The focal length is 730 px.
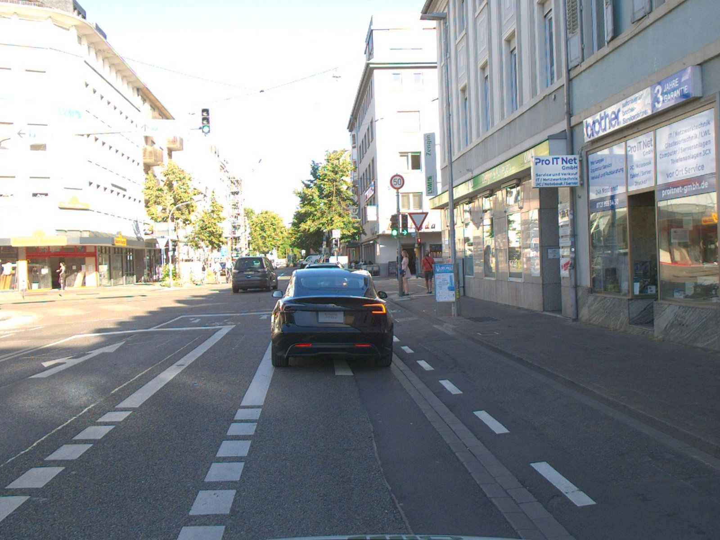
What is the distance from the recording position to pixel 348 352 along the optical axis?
32.9 ft

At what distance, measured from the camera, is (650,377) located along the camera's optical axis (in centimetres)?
847

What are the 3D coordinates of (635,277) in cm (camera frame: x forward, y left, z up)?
(1443, -548, -14)

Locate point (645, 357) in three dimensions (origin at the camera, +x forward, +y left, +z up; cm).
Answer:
(1001, -394, -115)

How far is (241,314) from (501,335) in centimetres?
1185

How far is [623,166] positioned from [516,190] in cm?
602

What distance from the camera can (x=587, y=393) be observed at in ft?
26.2

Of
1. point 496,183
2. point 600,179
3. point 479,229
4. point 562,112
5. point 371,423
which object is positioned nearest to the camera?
point 371,423

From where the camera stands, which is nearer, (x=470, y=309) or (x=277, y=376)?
(x=277, y=376)

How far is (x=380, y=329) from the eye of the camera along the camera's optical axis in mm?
10200

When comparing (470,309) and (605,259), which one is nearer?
(605,259)

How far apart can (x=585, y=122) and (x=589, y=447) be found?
9652 millimetres

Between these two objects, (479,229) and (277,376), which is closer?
(277,376)

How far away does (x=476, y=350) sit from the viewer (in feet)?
39.7

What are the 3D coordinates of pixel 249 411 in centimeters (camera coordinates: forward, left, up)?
(773, 117, -144)

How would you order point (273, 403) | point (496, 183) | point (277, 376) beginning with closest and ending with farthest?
1. point (273, 403)
2. point (277, 376)
3. point (496, 183)

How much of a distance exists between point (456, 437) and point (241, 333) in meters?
10.9

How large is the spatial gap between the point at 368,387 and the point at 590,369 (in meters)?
2.83

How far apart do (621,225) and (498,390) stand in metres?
7.21

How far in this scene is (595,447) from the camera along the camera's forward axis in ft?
19.3

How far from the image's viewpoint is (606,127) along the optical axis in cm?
1317

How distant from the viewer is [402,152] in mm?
57843

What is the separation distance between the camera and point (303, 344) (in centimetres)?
1000
